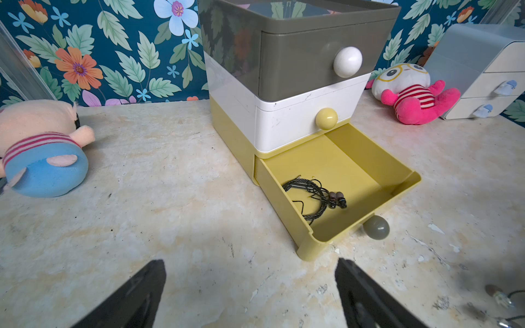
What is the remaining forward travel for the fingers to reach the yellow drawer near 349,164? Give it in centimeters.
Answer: The forward distance from the fingertips along the gripper's pointing direction to the yellow drawer near 349,164 is 24.4 cm.
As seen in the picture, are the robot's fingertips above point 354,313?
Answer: Yes.
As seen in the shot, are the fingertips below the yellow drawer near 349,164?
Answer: Yes.
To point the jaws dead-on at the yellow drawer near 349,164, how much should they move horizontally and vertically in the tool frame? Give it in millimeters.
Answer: In the gripper's own frame, pointing the fingers straight at the yellow drawer near 349,164 calls for a shift of 180 mm to the right and 67 mm down.
